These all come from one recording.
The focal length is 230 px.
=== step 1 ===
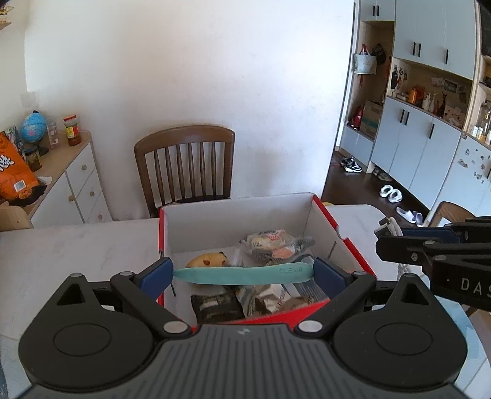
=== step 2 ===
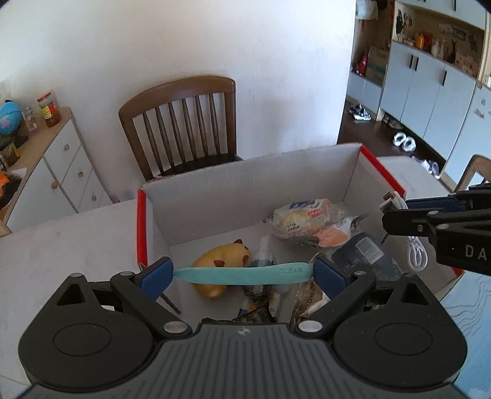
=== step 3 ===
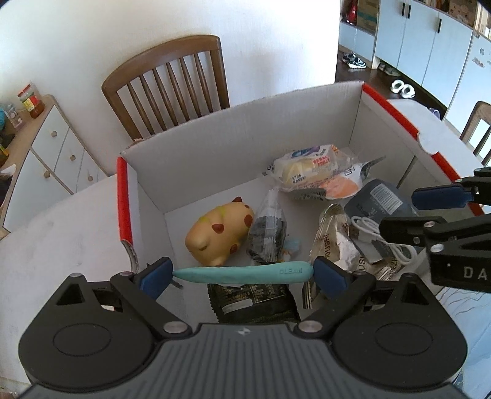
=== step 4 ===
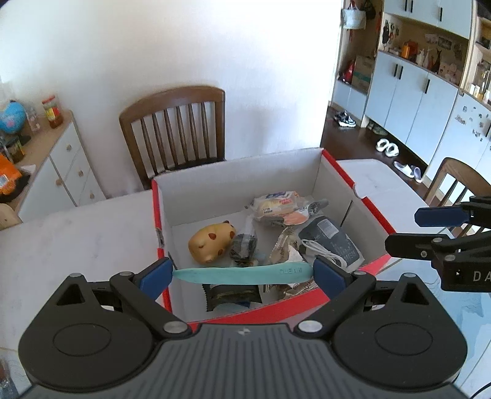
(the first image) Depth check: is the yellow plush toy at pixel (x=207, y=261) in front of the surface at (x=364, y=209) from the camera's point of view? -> Yep
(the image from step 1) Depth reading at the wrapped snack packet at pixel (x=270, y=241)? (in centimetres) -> Roughly 37.8 cm.
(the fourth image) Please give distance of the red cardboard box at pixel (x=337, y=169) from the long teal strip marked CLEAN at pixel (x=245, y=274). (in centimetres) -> Best guess: 26.2 cm.
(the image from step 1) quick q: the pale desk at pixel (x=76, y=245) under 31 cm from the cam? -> Nope
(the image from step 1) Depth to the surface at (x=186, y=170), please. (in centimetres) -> The surface at (x=186, y=170) sits about 106.5 cm away.
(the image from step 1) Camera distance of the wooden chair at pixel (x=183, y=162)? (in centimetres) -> Approximately 104.1 cm.
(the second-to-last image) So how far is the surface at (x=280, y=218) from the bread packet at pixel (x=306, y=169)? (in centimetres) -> About 5.4 cm, straight-line.
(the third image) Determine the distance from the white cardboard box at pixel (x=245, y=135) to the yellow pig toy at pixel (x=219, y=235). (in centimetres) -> My estimate is 10.3 cm.
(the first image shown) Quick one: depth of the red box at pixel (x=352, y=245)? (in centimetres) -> Roughly 31.2 cm.
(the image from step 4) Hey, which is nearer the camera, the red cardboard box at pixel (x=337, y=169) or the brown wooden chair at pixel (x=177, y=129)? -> Going with the red cardboard box.
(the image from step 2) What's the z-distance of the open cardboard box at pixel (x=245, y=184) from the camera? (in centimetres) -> I'd estimate 26.0 cm.
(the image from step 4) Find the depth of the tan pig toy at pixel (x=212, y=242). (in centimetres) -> It's roughly 30.6 cm from the lens.
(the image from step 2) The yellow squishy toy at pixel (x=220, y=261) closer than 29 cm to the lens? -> Yep
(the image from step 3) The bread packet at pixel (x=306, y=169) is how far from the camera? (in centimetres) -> Roughly 21.3 cm.
